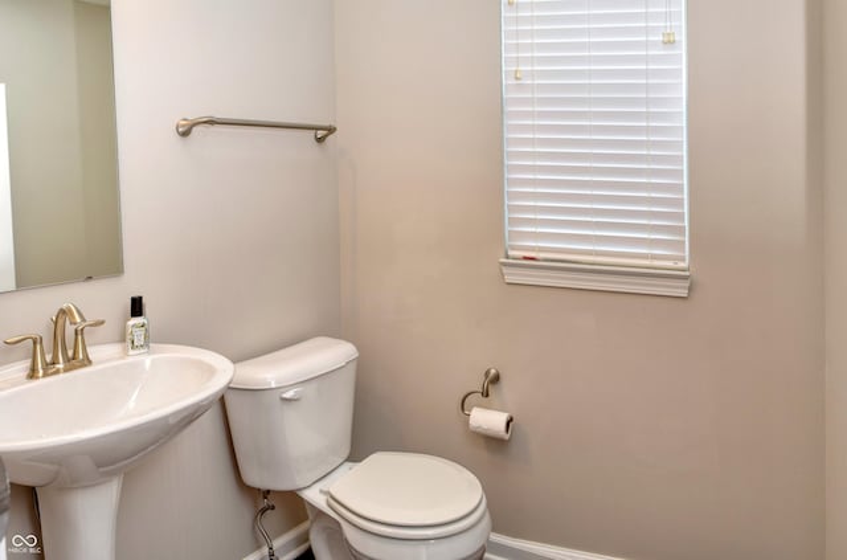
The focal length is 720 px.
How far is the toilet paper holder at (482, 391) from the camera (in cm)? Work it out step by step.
Edges: (499, 370), (460, 412)
True span ≈ 18.1 cm
Span in the image = √((499 - 460)² + (412 - 370)²) = 57 px
Depth = focal length · true span / span in the image = 720 · 18.1 / 57 = 228.6 cm
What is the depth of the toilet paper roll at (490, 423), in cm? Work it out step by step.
Edges: (468, 418), (511, 427)
True span ≈ 13.7 cm
Span in the image = √((511 - 468)² + (427 - 418)²) = 44 px
Depth = focal length · true span / span in the image = 720 · 13.7 / 44 = 224.2 cm
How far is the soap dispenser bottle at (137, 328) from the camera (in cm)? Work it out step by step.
Edges: (135, 295), (138, 354)
True span ≈ 14.7 cm
Span in the image = √((138 - 135)² + (354 - 295)²) = 59 px
Depth = focal length · true span / span in the image = 720 · 14.7 / 59 = 179.4 cm
